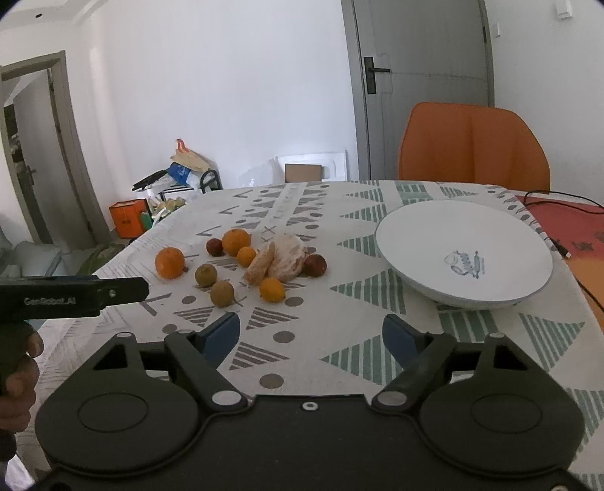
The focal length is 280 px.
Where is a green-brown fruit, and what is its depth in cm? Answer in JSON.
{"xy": [206, 275], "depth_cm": 31.5}
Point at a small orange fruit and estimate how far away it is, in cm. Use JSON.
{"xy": [168, 260], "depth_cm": 33.3}
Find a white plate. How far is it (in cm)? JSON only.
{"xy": [466, 254], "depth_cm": 30.3}
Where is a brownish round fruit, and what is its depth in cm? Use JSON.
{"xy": [221, 294], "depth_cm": 28.6}
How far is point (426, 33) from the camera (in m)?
1.19
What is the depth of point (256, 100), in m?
1.64
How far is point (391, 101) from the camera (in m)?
1.47
